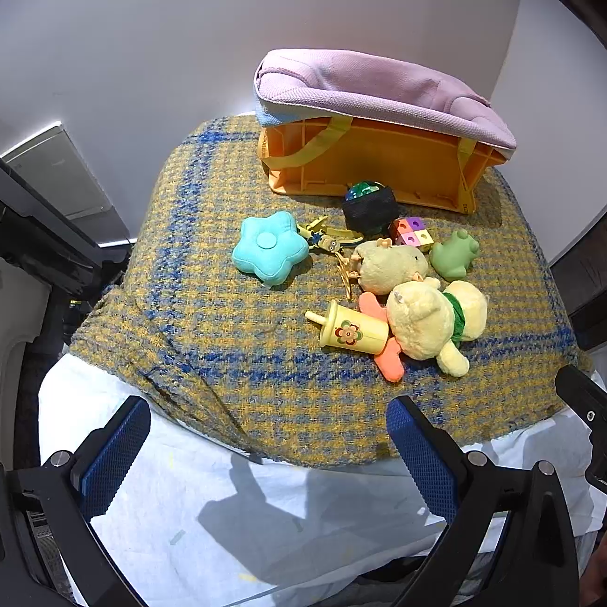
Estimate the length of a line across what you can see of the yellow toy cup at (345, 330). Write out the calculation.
Actual size ≈ 3.4 cm
Endpoints: (343, 347), (349, 308)
Size in the image = sqrt((349 - 343)^2 + (347 - 308)^2) = 39 px
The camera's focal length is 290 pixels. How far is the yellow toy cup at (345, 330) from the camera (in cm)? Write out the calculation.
Depth = focal length * actual size / size in the image = 290 * 3.4 / 39 = 25.3 cm
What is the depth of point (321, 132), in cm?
24.1
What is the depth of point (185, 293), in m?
0.290
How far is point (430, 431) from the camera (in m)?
0.077
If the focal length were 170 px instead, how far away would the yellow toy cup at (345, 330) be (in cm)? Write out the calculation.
Depth = focal length * actual size / size in the image = 170 * 3.4 / 39 = 14.8 cm
